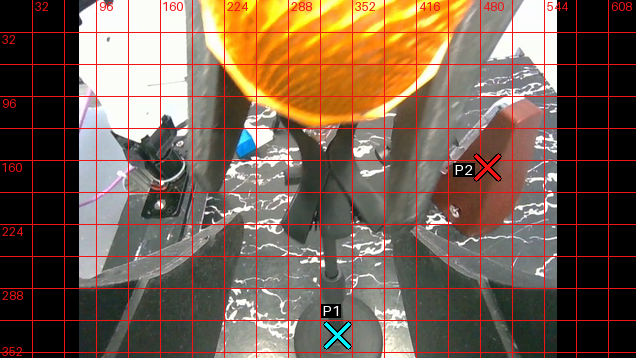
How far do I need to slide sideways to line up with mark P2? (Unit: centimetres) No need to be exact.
Right 21 cm.
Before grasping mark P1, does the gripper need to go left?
Nope.
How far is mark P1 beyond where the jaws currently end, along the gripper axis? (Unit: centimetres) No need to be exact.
1 cm.
